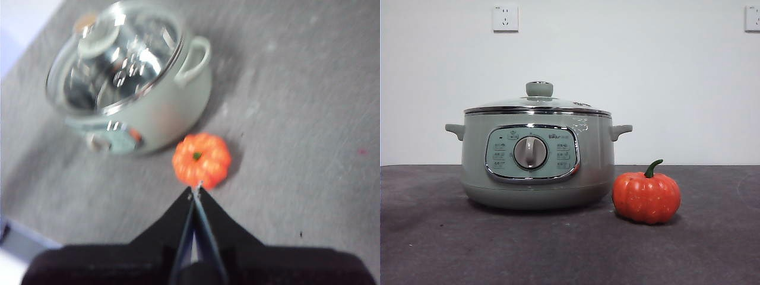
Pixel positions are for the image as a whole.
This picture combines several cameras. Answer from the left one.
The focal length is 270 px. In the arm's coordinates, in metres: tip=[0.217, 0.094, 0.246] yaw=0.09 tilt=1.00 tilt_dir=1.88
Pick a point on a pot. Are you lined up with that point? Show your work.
Pot: at (161, 116)
Spot straight below the gripper: (255, 268)
Offset right in the picture ~ -0.097 m
Offset up in the picture ~ 0.186 m
Picture right, in the arm's axes = (cos(yaw), sin(yaw)) = (cos(0.09), sin(0.09)) = (0.996, 0.090)
Picture up, in the arm's axes = (-sin(yaw), cos(yaw)) = (-0.090, 0.996)
Move = offset right * picture right + offset up * picture up = -0.097 * (0.996, 0.090) + 0.186 * (-0.090, 0.996) = (-0.113, 0.177) m
Goal = tip + move = (0.217, 0.094) + (-0.113, 0.177) = (0.104, 0.271) m
Distance to move = sqrt((-0.113)**2 + 0.177**2) = 0.210 m
Lined up (within 0.02 m)? 0.210 >= 0.02, so no
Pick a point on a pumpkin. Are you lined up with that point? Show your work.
Pumpkin: at (202, 161)
Spot straight below the gripper: (255, 268)
Offset right in the picture ~ -0.049 m
Offset up in the picture ~ 0.126 m
Picture right, in the arm's axes = (cos(yaw), sin(yaw)) = (cos(0.09), sin(0.09)) = (0.996, 0.090)
Picture up, in the arm's axes = (-sin(yaw), cos(yaw)) = (-0.090, 0.996)
Move = offset right * picture right + offset up * picture up = -0.049 * (0.996, 0.090) + 0.126 * (-0.090, 0.996) = (-0.060, 0.121) m
Goal = tip + move = (0.217, 0.094) + (-0.060, 0.121) = (0.157, 0.215) m
Distance to move = sqrt((-0.060)**2 + 0.121**2) = 0.135 m
Lined up (within 0.02 m)? 0.135 >= 0.02, so no
